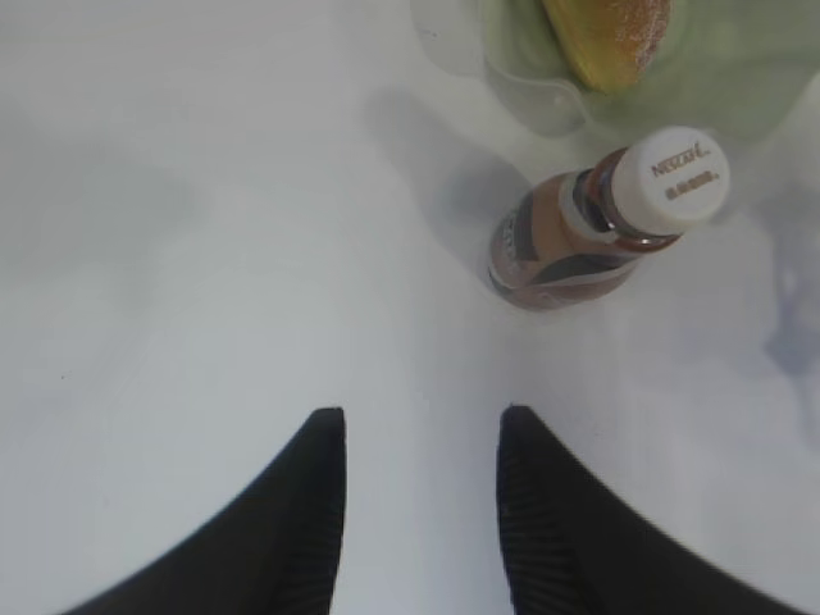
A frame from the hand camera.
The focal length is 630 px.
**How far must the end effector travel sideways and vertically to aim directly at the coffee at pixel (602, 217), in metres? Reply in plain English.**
Shift it 0.065 m to the right and 0.016 m up.

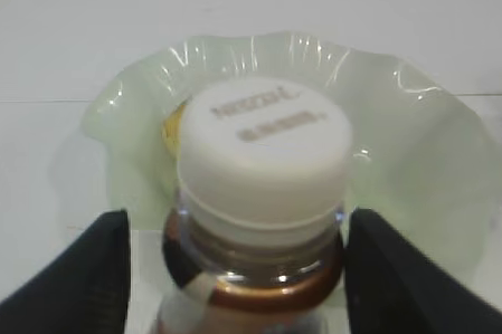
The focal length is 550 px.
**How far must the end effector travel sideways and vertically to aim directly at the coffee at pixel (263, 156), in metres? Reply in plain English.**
Shift it 0.004 m to the right and 0.032 m up.

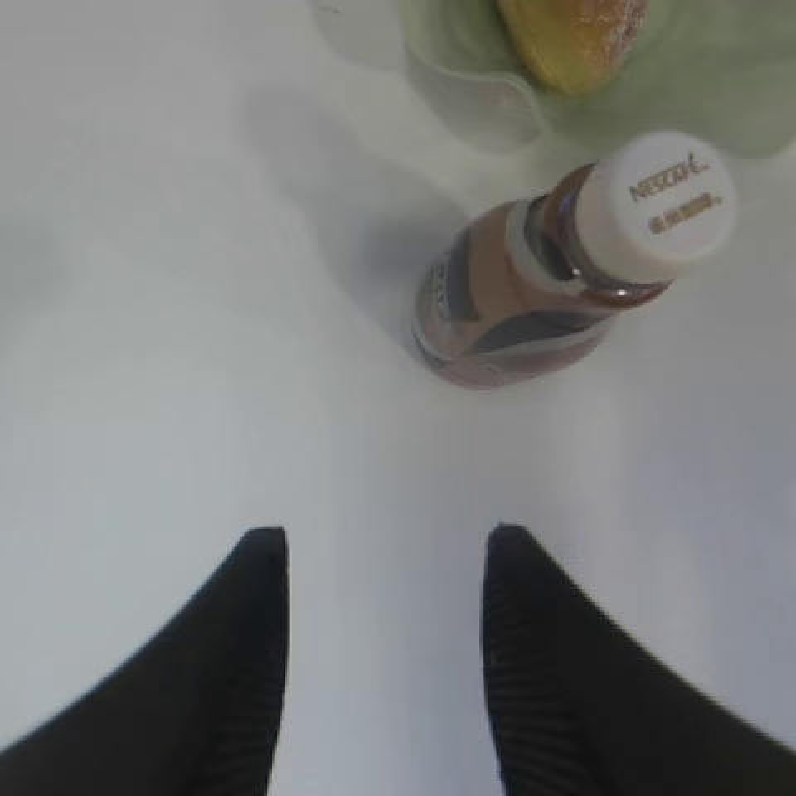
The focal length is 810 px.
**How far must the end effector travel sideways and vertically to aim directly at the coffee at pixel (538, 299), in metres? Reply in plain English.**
Shift it 0.043 m to the right and 0.010 m up.

